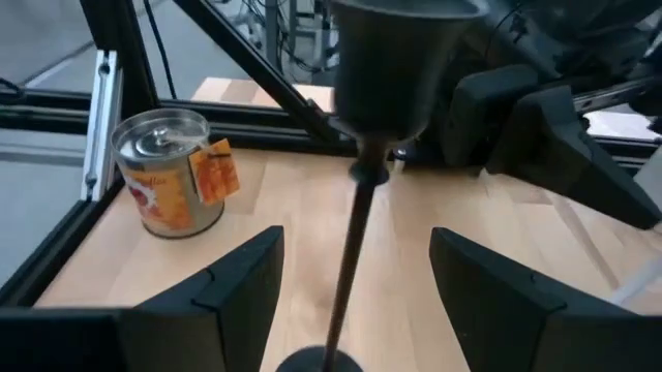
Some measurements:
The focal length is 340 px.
camera range to the tin can @ (161, 134) ... 26.8cm
object width the orange paper tag @ (212, 163) ... 3.4cm
